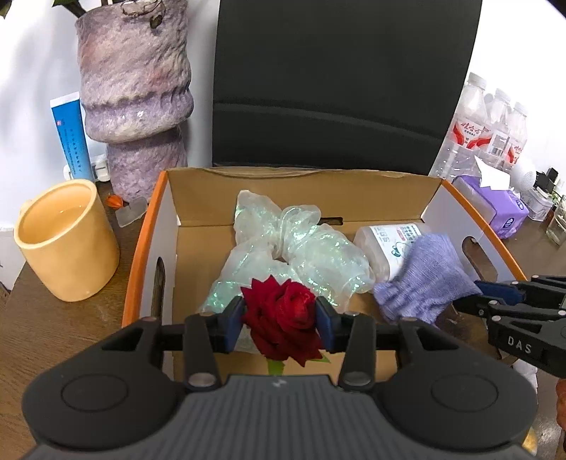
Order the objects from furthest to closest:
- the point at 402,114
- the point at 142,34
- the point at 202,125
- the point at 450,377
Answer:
the point at 202,125
the point at 402,114
the point at 142,34
the point at 450,377

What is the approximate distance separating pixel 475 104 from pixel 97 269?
536 millimetres

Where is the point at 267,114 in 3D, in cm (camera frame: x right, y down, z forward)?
(-1.1, -11.6, 22.9)

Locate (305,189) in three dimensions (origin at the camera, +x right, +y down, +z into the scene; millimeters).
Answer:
(26, -49, 266)

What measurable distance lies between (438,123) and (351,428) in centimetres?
30.4

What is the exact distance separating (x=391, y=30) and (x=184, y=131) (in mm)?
295

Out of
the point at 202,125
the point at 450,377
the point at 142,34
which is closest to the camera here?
the point at 450,377

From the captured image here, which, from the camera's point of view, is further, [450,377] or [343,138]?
[343,138]

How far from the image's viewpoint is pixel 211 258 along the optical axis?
251 millimetres

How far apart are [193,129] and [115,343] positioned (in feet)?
1.103

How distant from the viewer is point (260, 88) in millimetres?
212

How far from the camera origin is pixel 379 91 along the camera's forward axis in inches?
8.51

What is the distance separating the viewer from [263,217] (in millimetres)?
227

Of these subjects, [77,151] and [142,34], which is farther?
[77,151]

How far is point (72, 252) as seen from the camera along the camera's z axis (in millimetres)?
166

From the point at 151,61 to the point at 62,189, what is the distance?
0.154m

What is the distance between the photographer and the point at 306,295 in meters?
0.143

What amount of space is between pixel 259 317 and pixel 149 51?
0.244 meters

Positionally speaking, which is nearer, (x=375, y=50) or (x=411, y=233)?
(x=375, y=50)

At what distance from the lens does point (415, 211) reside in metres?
0.324

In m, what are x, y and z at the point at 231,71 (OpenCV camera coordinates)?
(-0.043, -0.147, 0.197)

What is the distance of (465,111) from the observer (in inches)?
11.66

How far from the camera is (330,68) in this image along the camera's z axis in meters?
0.201
